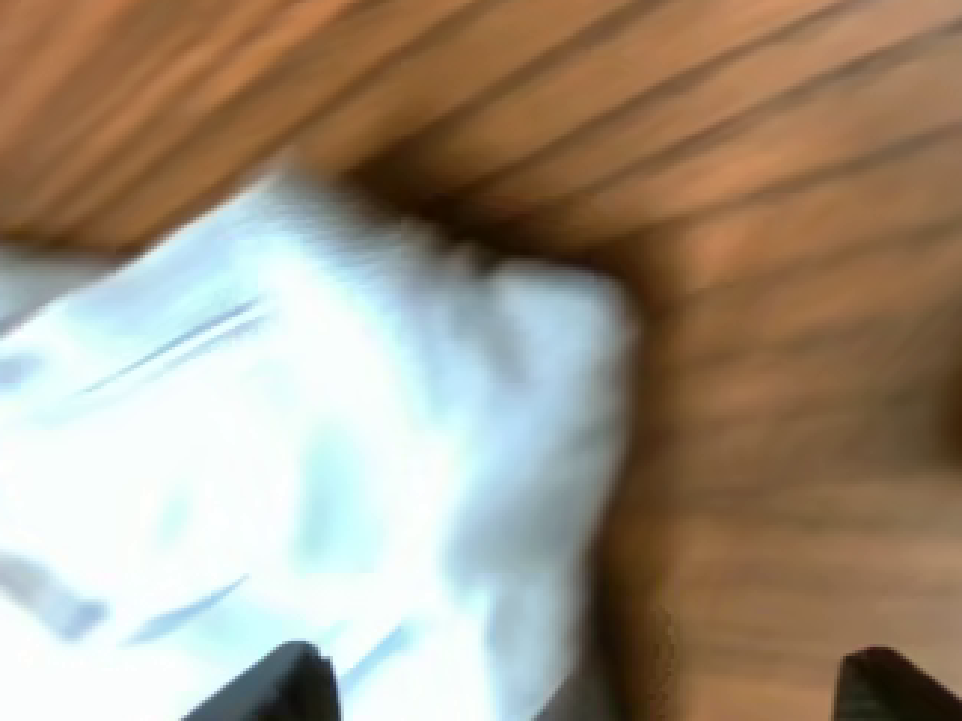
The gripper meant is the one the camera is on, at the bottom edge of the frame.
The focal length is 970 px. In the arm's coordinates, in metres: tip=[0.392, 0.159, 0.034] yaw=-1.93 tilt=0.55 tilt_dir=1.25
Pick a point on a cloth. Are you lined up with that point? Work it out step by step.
Cloth: at (250, 440)
Spot straight below the gripper: (743, 498)
Error right in the image ≈ -0.076 m
Error up in the image ≈ -0.007 m (measured in the arm's xy plane; from this camera angle, the point appears above the landing spot)
Image right, in the arm's axes = (cos(yaw), sin(yaw)) = (cos(-1.93), sin(-1.93)) = (-0.352, -0.936)
Image up, in the arm's axes = (-sin(yaw), cos(yaw)) = (0.936, -0.352)
Move = error right × image right + error up × image up = -0.076 × (-0.352, -0.936) + (-0.007) × (0.936, -0.352) = (0.020, 0.074) m
Goal = tip + move = (0.392, 0.159) + (0.020, 0.074) = (0.412, 0.233) m
Length of the move = √(0.020² + 0.074²) = 0.077 m
Lined up (within 0.02 m)? 0.077 ≥ 0.02, so no
